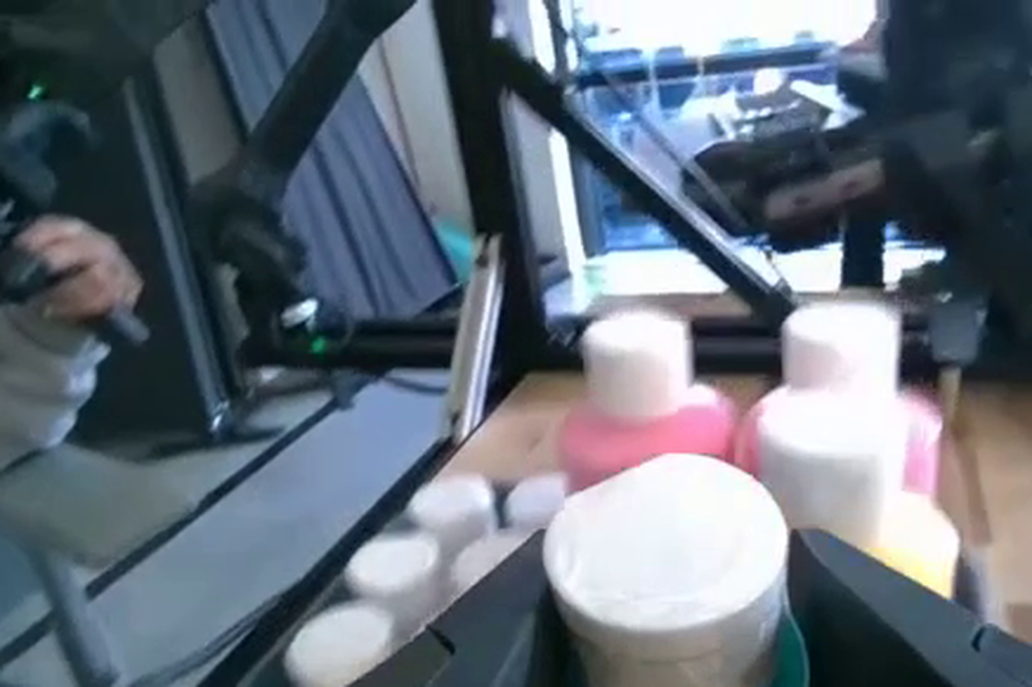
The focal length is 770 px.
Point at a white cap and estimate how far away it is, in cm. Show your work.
Pixel: (636, 343)
Edges: (585, 369), (691, 361)
Size in the image = sqrt((691 - 585)**2 + (369 - 361)**2) = 106 px
True size ~ 2.9 cm
Depth = focal length * true size / size in the image = 770 * 2.9 / 106 = 21.1 cm
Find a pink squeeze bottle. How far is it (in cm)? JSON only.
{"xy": [652, 414], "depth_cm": 20.5}
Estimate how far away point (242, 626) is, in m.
0.359
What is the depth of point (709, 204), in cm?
57.5
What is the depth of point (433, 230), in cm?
320.6
